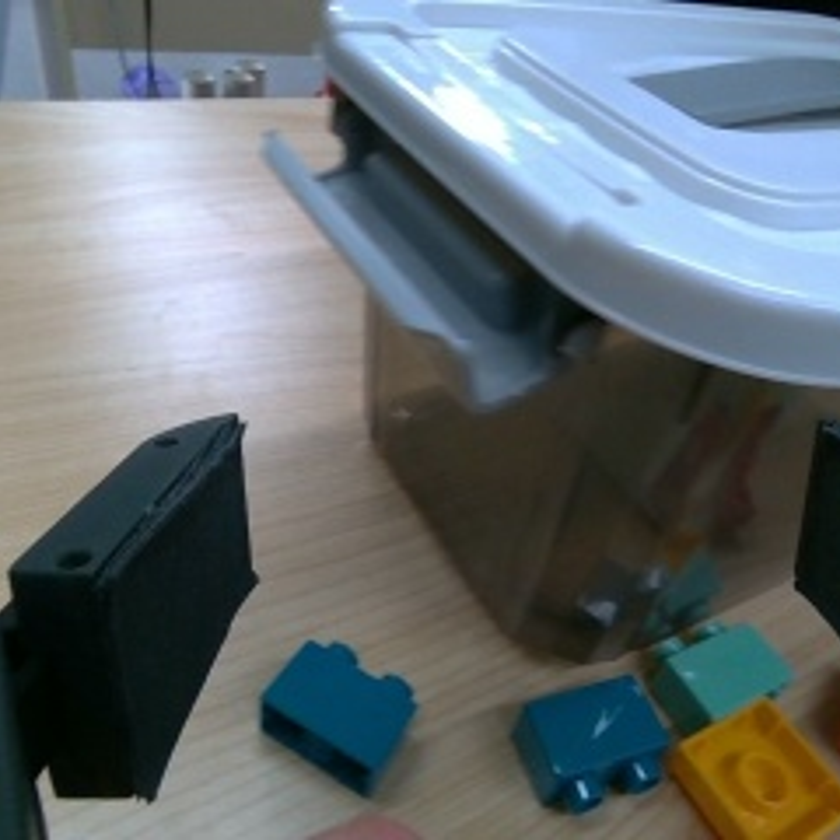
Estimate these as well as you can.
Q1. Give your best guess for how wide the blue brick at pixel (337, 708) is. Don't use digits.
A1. Three centimetres

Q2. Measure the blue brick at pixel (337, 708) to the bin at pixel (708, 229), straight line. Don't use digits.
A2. Thirteen centimetres

